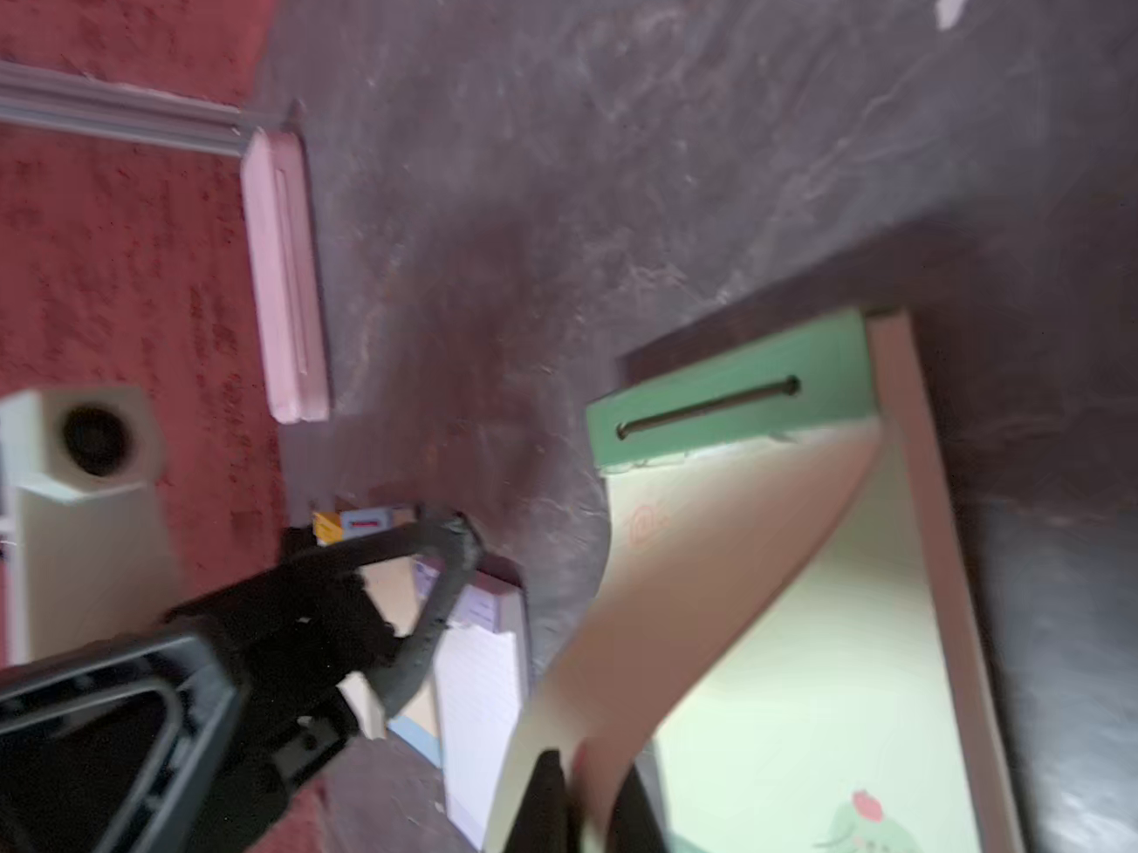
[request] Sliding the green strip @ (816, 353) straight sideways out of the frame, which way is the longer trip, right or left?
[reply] left
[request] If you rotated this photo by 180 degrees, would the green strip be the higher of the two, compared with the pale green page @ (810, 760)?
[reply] no
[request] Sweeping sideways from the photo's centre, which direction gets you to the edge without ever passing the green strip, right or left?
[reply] left
